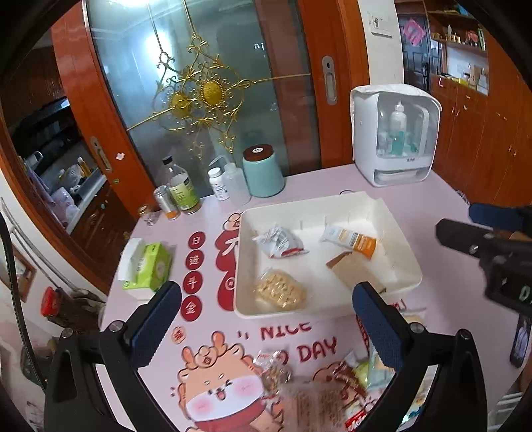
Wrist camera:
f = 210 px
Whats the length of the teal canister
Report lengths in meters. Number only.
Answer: 0.16
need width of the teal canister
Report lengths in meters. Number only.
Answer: 0.10
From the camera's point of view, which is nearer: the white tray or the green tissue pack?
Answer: white tray
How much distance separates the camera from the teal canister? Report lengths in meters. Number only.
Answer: 0.56
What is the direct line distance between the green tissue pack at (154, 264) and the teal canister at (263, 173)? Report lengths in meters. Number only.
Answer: 0.37
